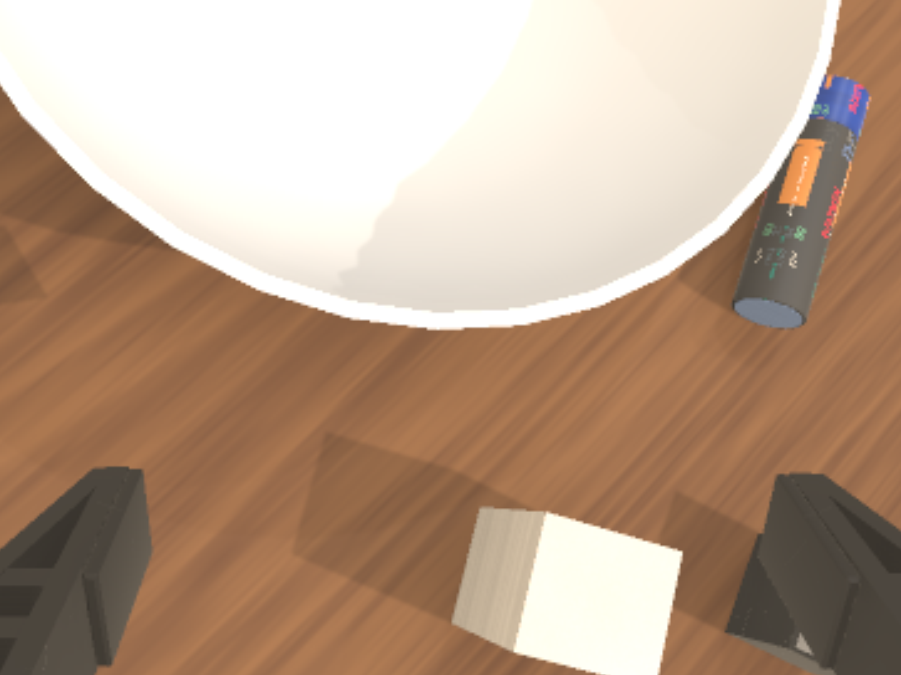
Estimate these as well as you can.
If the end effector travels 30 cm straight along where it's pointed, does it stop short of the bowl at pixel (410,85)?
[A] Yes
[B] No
[B]
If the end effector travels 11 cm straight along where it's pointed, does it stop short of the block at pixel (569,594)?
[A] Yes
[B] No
[B]
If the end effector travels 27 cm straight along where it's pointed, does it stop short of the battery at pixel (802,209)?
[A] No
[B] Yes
[A]
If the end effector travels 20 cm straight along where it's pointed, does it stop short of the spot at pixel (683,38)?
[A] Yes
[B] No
[B]
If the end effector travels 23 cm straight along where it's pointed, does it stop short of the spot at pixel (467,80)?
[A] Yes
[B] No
[B]
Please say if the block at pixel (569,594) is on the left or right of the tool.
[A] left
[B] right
[B]
